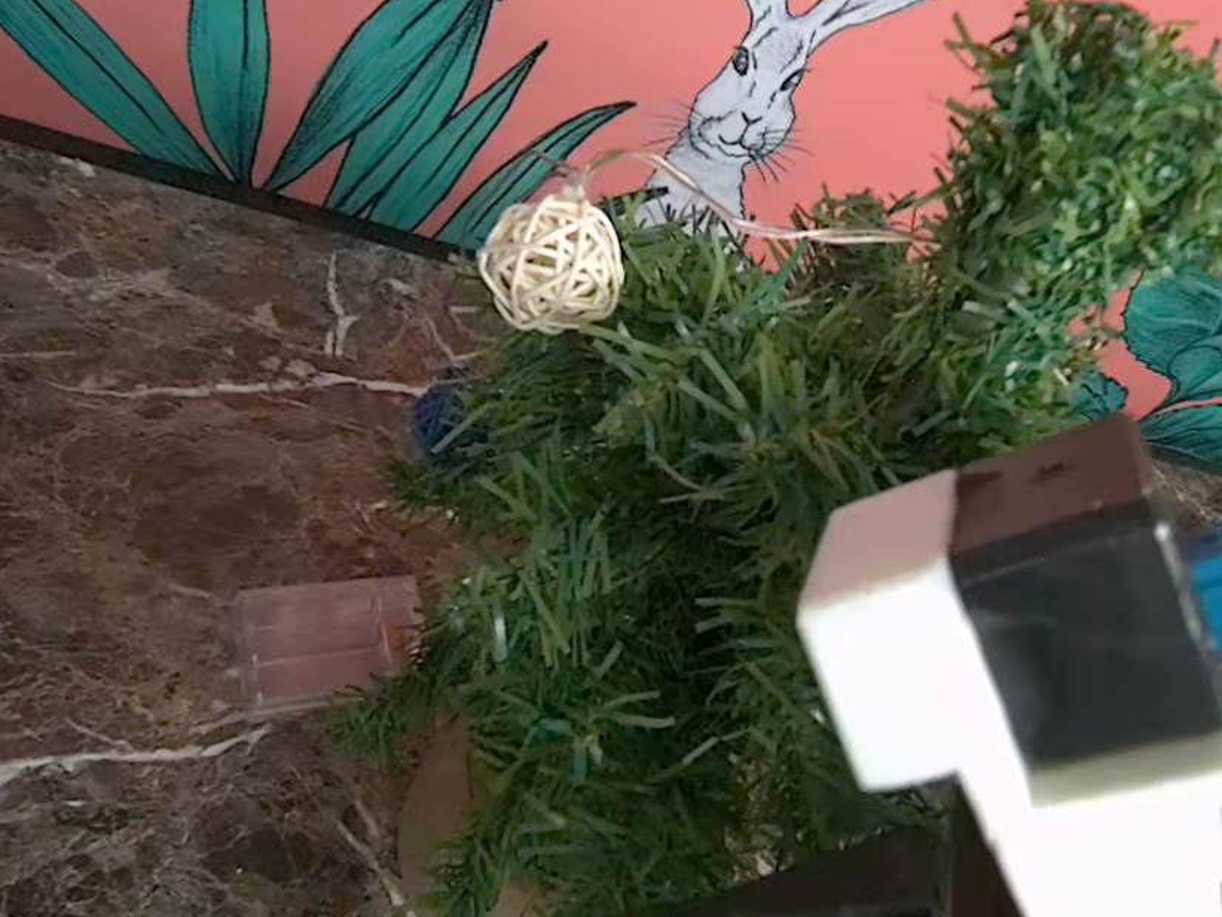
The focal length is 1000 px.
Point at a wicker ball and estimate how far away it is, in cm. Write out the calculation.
Position in the image: (549, 260)
Endpoints: (485, 281), (619, 246)
Size in pixels = √((619 - 485)² + (281 - 246)²) = 138 px
Physical size ≈ 3.1 cm
Distance from the camera = focal length · physical size / size in pixels = 1000 · 3.1 / 138 = 22.5 cm
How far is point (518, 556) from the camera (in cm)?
22.4
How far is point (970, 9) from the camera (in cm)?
58.6
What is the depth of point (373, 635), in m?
0.458
